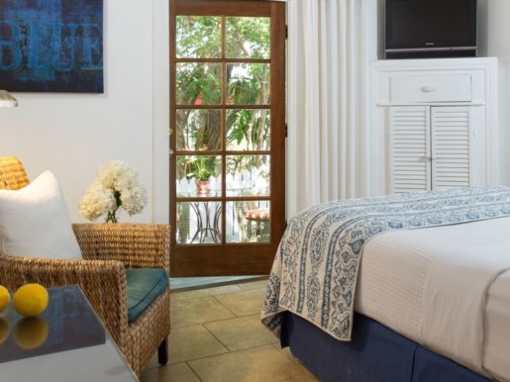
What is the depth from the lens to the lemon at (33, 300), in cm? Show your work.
Edges: (12, 299), (49, 299)
Physical size across the view ≈ 7.5 cm
Size in pixels = 49 − 12 = 37 px
Focal length ≈ 600 px
Depth = focal length × physical size ÷ size in pixels = 600 × 7.5 ÷ 37 = 121.6 cm
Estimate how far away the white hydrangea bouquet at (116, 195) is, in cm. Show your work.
Edges: (78, 202), (147, 202)
Physical size across the view ≈ 32.7 cm
Size in pixels = 147 − 78 = 69 px
Depth = focal length × physical size ÷ size in pixels = 600 × 32.7 ÷ 69 = 284.3 cm
